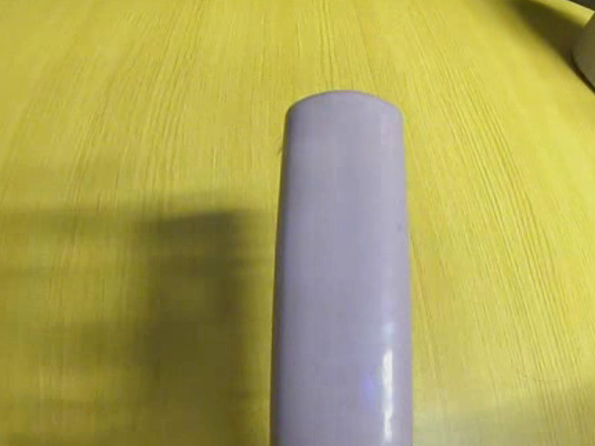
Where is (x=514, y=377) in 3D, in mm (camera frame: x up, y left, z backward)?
(-103, -127, -223)

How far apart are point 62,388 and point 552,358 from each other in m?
0.284

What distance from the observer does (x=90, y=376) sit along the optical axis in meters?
0.190

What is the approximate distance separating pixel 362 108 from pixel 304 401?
0.332ft

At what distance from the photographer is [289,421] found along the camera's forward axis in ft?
0.333

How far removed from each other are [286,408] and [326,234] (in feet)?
0.176

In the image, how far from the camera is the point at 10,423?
0.551ft

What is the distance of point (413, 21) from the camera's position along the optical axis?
39.4 centimetres

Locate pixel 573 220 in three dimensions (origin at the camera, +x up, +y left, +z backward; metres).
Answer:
(0.006, -0.213, -0.295)

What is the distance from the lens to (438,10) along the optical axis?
0.418m

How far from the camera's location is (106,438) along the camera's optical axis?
0.175m

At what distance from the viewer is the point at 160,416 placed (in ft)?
0.609

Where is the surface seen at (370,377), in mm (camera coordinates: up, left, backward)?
(-44, -18, -102)

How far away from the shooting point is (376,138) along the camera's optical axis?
5.26 inches

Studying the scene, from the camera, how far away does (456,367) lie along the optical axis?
22.2 centimetres
